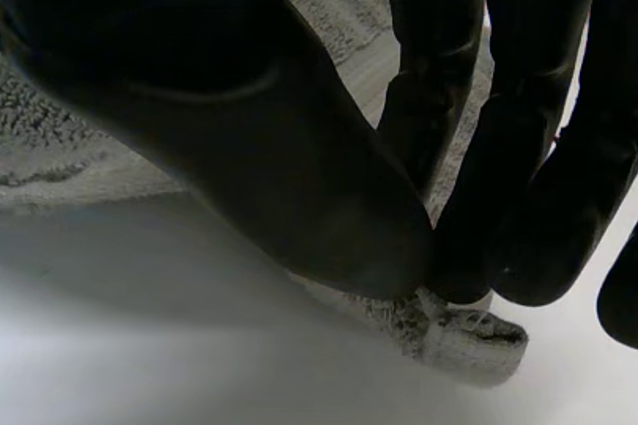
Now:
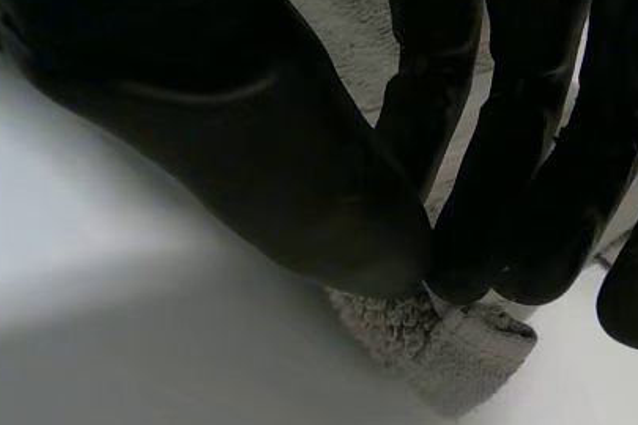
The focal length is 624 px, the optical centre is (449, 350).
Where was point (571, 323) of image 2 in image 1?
out of view
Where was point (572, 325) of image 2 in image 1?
out of view
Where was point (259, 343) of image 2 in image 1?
out of view
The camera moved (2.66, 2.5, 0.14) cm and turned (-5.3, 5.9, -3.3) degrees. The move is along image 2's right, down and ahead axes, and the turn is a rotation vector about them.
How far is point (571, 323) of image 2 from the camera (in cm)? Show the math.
Same point in image 1: out of view, so can't triangulate
Estimated depth: about 28.7 cm
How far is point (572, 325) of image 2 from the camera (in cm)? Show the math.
Same point in image 1: out of view, so can't triangulate
Estimated depth: about 28.7 cm
